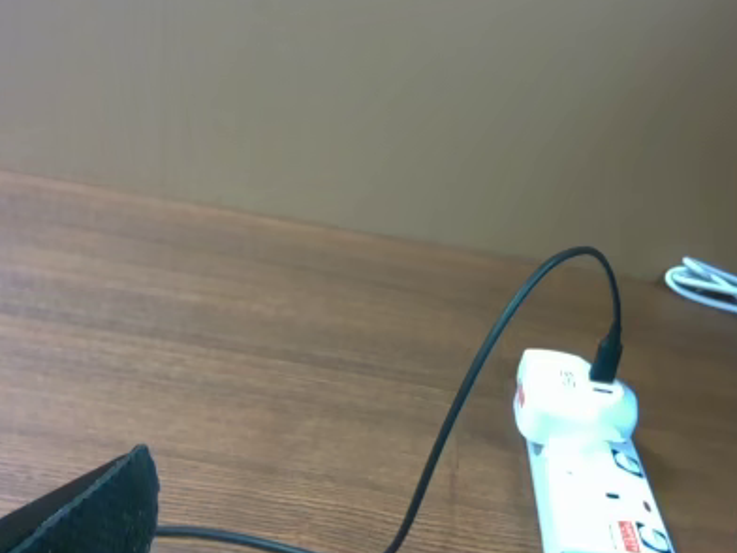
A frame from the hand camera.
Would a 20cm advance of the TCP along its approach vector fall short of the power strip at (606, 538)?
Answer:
No
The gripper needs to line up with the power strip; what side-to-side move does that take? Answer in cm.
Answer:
From here, 7.3cm right.
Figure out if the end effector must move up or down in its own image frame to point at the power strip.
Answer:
Should be down.
